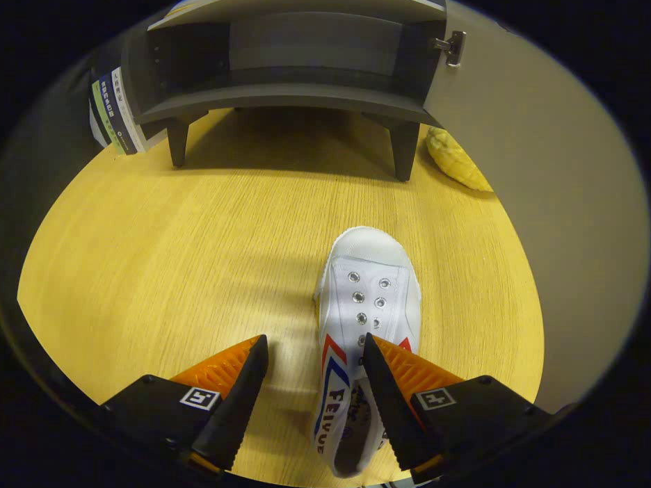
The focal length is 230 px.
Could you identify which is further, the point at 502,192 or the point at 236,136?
the point at 236,136

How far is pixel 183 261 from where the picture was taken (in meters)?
0.196

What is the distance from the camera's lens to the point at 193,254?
201 millimetres

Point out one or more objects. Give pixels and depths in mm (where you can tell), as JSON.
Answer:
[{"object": "printed card", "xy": [110, 110]}, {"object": "dark grey shoe cabinet", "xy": [288, 62]}, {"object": "white canvas shoe", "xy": [366, 299], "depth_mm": 152}, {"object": "metal hinge", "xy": [451, 46]}, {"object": "wooden table", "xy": [163, 256], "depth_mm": 196}]

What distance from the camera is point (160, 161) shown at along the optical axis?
28.9 centimetres

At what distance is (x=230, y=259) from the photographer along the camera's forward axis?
7.96 inches

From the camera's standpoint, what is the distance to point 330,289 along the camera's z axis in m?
0.152

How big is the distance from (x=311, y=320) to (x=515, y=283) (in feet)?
0.821

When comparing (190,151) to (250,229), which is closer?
(250,229)

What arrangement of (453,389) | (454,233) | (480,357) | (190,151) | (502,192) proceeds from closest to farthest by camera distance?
(453,389) < (502,192) < (480,357) < (454,233) < (190,151)

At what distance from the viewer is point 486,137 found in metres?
0.097

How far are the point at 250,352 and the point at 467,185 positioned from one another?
0.368 m

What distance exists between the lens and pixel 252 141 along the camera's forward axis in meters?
0.324

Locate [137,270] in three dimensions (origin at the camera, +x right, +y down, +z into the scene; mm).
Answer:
(-203, 30, 183)

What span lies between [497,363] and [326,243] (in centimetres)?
23.6

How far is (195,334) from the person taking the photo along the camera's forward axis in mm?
158

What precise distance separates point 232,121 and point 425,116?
1.248 feet

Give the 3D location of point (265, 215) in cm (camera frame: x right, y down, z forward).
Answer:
(-6.4, -3.6, 23.5)
